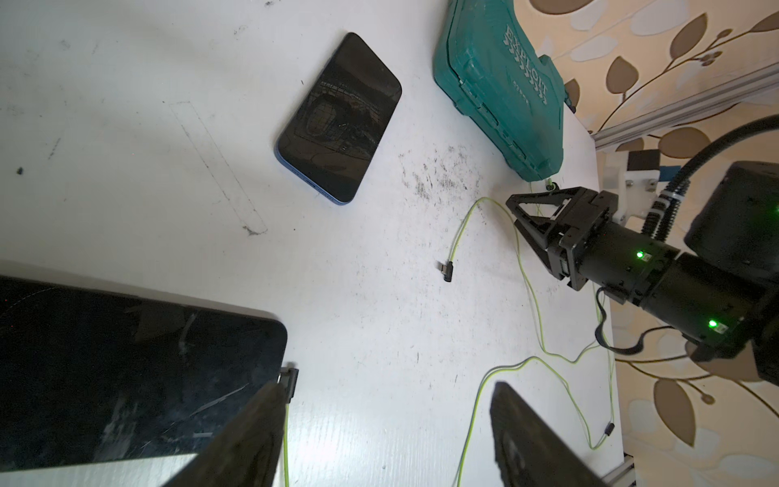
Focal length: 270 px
Quick check: width of the phone (millimeters)? Roughly is fine.
70 mm
What's the distance to the phone from the camera position (millimeters)? Roughly is fine.
226 mm
